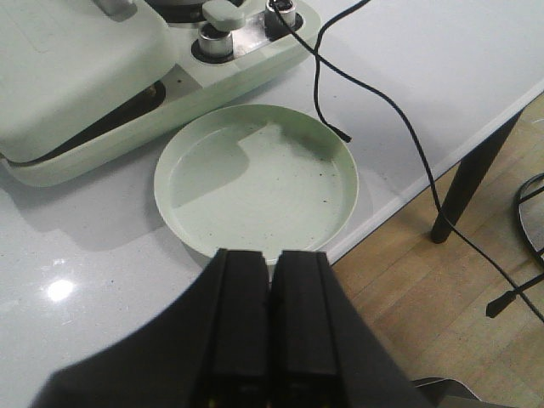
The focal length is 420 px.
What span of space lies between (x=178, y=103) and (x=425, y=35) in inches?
13.90

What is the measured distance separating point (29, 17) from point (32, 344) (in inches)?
10.27

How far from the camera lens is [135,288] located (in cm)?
33.3

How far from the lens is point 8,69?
1.065 feet

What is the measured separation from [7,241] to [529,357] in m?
1.18

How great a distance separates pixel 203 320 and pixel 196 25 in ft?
1.39

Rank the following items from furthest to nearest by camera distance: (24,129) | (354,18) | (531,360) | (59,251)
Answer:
(531,360), (354,18), (59,251), (24,129)

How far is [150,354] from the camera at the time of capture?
0.07 meters

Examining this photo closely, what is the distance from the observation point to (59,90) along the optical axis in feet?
1.03

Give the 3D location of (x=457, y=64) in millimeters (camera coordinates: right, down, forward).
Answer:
(228, -149, 517)

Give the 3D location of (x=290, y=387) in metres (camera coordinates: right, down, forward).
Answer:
(0.003, 0.034, 0.071)

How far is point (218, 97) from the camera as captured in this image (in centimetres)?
41.1

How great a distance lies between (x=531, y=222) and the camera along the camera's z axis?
1.29 m

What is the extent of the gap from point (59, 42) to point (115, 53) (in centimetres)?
4.9

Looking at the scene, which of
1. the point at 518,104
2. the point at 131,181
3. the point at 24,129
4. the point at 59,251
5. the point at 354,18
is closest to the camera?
the point at 24,129

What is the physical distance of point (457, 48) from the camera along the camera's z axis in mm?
537

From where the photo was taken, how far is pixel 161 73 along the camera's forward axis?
347 millimetres

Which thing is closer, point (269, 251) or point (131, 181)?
point (269, 251)

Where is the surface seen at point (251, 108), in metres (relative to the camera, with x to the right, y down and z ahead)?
(-0.022, -0.079, 0.431)

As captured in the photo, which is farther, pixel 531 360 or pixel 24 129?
pixel 531 360

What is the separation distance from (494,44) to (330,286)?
1.851 feet

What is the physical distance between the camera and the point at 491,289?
3.814ft

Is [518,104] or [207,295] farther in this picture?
[518,104]
